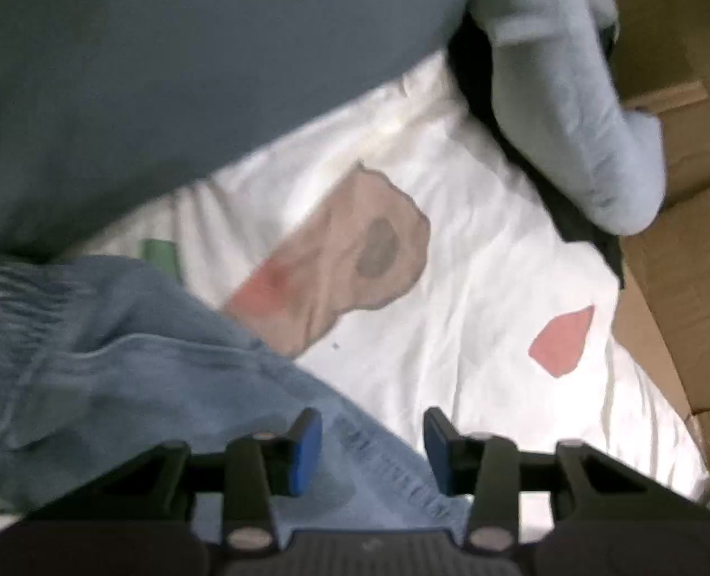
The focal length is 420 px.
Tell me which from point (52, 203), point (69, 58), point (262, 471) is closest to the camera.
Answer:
point (262, 471)

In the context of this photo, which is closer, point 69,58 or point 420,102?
point 69,58

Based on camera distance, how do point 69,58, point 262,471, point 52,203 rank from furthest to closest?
point 52,203, point 69,58, point 262,471

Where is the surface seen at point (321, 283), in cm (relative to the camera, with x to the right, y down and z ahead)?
(-2.1, -0.3, 25.0)

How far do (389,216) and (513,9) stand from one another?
0.586 ft

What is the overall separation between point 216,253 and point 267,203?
44 mm

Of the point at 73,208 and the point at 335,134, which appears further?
the point at 335,134

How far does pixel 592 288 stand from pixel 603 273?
2.2 cm

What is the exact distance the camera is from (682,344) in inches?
17.12

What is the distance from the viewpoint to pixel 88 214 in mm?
191

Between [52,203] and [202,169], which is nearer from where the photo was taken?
[52,203]

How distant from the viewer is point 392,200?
0.258 meters

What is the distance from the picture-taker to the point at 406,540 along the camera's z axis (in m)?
0.055

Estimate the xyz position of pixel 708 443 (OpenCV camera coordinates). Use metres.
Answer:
(0.536, 0.227, 0.413)

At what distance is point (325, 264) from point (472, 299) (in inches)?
3.90

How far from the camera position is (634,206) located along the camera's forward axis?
0.911 feet

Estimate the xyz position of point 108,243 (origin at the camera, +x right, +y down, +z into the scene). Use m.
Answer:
(-0.154, -0.030, 0.222)

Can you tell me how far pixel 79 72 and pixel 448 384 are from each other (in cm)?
26.8

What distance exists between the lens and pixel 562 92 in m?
0.235

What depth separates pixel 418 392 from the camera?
0.815 feet

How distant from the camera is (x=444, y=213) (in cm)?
26.6

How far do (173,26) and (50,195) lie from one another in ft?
0.328

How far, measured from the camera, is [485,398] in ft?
0.852
